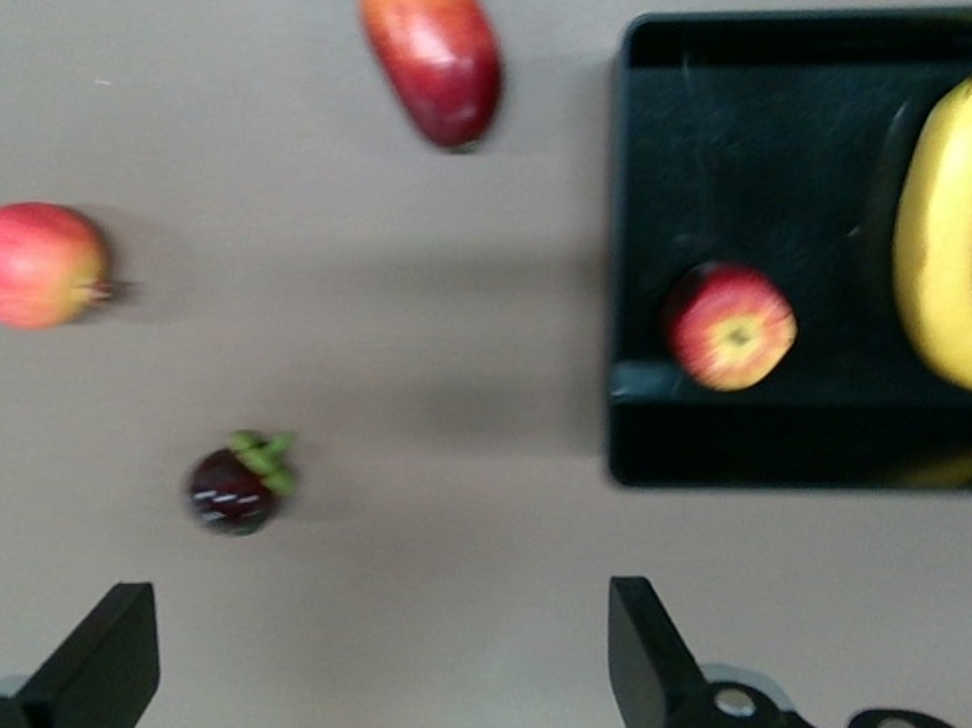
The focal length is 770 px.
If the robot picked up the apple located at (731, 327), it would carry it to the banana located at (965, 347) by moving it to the right in the frame.
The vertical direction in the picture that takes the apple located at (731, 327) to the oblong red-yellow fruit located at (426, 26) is up.
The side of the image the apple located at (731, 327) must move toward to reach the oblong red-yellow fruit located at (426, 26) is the left.
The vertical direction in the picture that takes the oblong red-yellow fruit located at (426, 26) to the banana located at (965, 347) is down.
